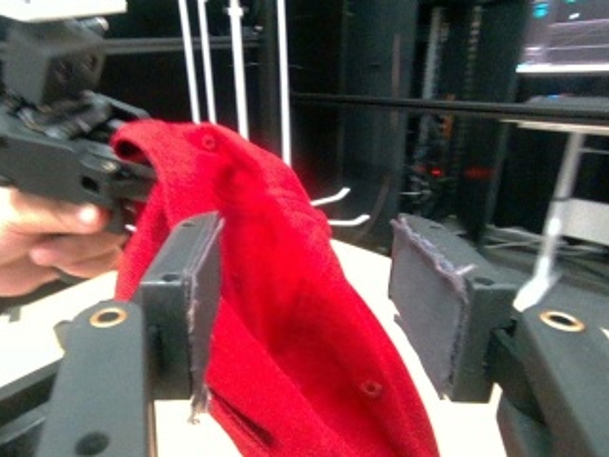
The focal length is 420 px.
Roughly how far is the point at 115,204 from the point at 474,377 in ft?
0.518

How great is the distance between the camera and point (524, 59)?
60.77 inches

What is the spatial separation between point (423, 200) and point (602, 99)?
2.917 ft

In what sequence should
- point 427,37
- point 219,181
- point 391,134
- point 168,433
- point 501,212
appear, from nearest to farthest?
point 219,181 → point 168,433 → point 391,134 → point 427,37 → point 501,212

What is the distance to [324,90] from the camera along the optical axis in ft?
5.640

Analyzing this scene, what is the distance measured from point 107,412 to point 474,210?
2081 mm

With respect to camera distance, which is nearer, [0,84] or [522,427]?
[522,427]

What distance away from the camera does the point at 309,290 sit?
140mm

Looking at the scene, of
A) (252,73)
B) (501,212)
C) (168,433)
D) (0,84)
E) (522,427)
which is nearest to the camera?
(522,427)

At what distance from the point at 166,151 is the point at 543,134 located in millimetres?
2228

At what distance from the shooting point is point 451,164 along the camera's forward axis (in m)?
2.207

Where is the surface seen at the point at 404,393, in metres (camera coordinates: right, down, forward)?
(0.028, 0.047, 0.121)

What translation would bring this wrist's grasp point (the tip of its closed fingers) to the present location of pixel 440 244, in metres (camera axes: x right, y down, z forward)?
(0.030, -0.003, -0.024)

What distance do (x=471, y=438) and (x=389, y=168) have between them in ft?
4.851

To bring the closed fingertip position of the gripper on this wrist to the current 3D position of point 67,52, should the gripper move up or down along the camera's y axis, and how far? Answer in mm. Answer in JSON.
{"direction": "up", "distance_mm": 91}

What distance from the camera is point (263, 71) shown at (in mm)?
1563

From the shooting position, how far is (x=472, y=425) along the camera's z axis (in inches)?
16.65

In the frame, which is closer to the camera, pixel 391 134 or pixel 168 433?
pixel 168 433

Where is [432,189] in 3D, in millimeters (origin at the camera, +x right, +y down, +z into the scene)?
(652, -200, 2189)

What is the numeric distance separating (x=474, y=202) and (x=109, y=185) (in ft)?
6.535

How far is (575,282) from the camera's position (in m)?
1.839

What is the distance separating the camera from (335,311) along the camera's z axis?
0.131 m

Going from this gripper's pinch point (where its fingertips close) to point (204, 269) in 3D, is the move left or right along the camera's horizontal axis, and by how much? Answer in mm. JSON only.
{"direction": "left", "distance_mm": 17}

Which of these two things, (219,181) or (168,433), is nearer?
(219,181)

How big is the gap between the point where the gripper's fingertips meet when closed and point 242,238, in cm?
5.5

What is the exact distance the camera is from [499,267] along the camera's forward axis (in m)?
1.950

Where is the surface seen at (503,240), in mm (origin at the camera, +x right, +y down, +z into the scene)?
(986, 62, 2162)
